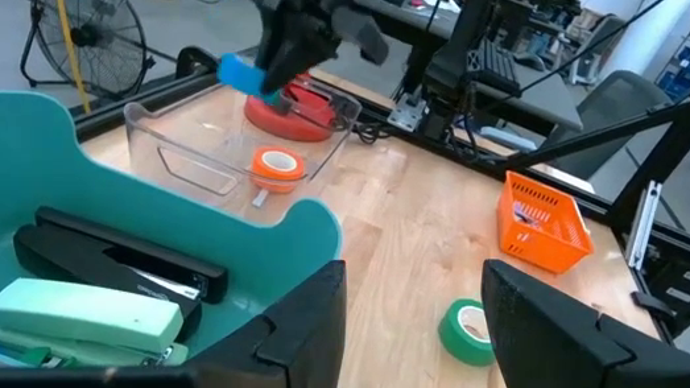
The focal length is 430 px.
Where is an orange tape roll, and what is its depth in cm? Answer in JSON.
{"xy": [277, 162], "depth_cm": 51.7}
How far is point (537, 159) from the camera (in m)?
0.743
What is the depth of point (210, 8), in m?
3.925
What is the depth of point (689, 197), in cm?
360.4
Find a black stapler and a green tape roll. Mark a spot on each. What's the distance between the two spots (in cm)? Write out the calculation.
Black stapler: pixel (71, 250), depth: about 31.3 cm
Green tape roll: pixel (465, 335), depth: about 39.1 cm
Gap across the image: about 32.0 cm
Depth gap = 39.1 - 31.3 = 7.8 cm
Distance = sqrt(gap across the image^2 + depth gap^2) = sqrt(32.0^2 + 7.8^2) = 32.9 cm
